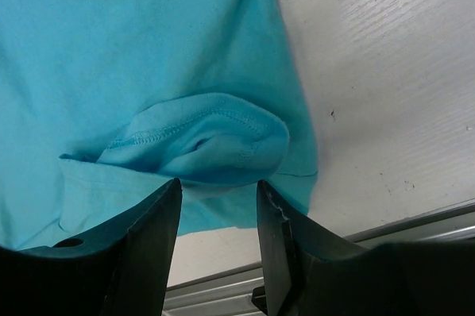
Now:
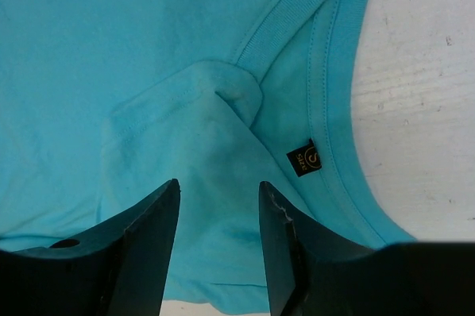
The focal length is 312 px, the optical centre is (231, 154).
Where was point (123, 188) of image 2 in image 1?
[9, 152]
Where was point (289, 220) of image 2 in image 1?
on the gripper
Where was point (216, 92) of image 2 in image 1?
moved
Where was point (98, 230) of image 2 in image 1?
on the gripper
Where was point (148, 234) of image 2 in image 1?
on the gripper
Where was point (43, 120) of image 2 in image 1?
out of view
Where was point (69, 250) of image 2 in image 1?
on the gripper
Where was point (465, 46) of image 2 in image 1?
out of view
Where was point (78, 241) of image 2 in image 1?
on the gripper
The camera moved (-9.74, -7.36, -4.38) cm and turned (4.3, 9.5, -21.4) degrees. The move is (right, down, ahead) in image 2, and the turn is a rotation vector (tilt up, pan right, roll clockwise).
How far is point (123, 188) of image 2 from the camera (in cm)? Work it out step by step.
In image 1: (9, 152)
Lens distortion: small
Without the rotation = (9, 152) rotated by (-4.3, -9.5, 21.4) degrees = (-62, 74)
Shift in x = -62 − 123 = -185 px
Pixels from centre = -62 − 231 = -293 px
Depth = (focal length × move right − pixels from centre × move ahead) / shift = (312 × (-9.74) − (-293) × (-4.38)) / (-185) = (-3038.88 − 1283.34) / (-185) = -4322.22 / (-185) = 23.4 cm
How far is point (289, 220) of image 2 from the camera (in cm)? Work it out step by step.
In image 1: it moves with the camera, so can't triangulate
Depth by eye ≈ 9.4 cm
